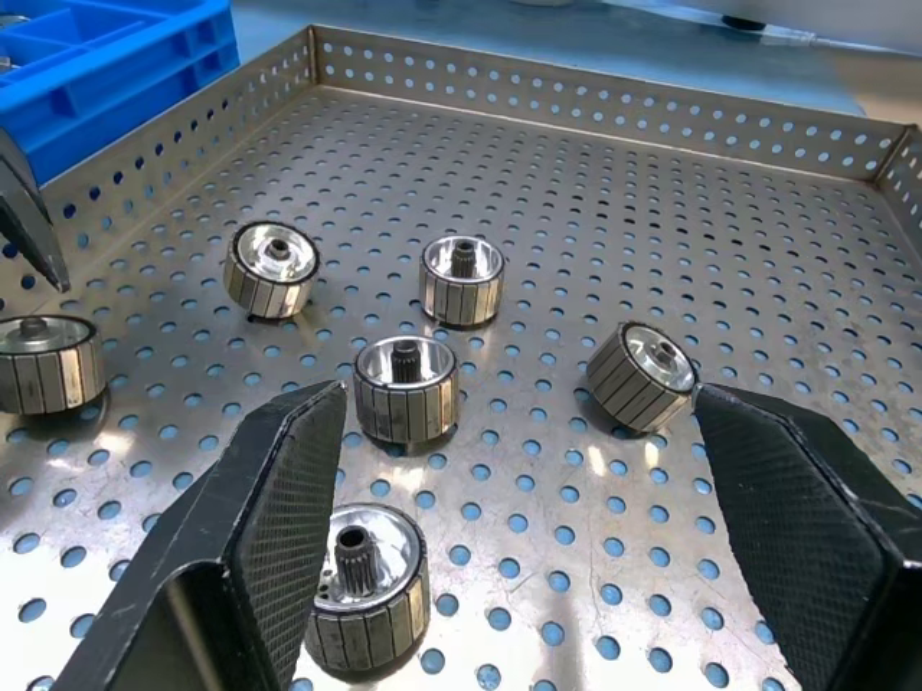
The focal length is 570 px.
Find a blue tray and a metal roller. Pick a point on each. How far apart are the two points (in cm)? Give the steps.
Blue tray: pixel (101, 65), depth ≈ 26.1 cm
Metal roller: pixel (641, 375), depth ≈ 19.6 cm
Difference in the image plane ≈ 27.2 cm
Depth difference = 26.1 - 19.6 = 6.5 cm
Distance = √(difference in the image plane² + depth difference²) = √(27.2² + 6.5²) = 28.0 cm
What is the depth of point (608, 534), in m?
0.183
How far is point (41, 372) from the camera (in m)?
0.177
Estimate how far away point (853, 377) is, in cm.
24.6
